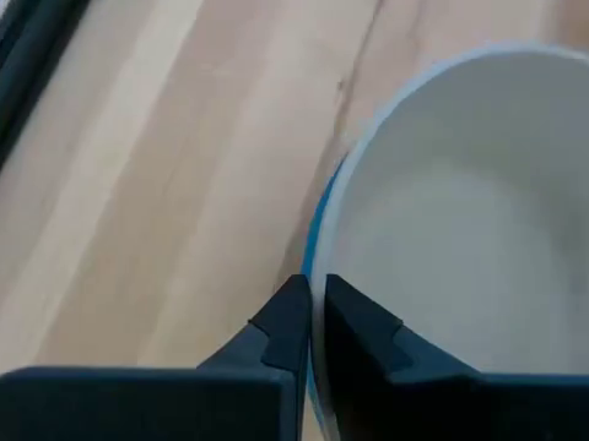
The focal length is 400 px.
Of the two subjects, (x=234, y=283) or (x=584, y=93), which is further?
(x=234, y=283)

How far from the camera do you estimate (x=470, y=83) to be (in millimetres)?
125

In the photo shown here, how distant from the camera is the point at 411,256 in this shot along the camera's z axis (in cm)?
14.5

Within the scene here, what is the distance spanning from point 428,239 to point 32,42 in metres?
0.204

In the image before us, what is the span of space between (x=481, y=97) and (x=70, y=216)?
0.588 feet

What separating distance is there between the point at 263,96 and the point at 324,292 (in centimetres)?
14.2

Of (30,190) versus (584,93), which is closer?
(584,93)

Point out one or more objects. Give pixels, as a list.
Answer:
- pale blue bowl (308, 267)

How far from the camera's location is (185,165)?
0.638 ft

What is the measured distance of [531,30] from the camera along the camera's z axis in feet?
0.757

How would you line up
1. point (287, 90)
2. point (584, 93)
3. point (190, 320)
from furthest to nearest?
1. point (287, 90)
2. point (190, 320)
3. point (584, 93)

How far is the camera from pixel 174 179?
192 mm

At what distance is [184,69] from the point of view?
205mm

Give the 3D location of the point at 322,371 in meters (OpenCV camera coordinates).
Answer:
(0.006, 0.034, 0.088)

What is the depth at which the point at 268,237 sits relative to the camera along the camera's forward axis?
0.629ft

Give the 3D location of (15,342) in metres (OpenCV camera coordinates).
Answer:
(-0.125, 0.055, 0.170)

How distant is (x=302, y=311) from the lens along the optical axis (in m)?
0.080

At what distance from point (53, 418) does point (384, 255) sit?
4.69 inches
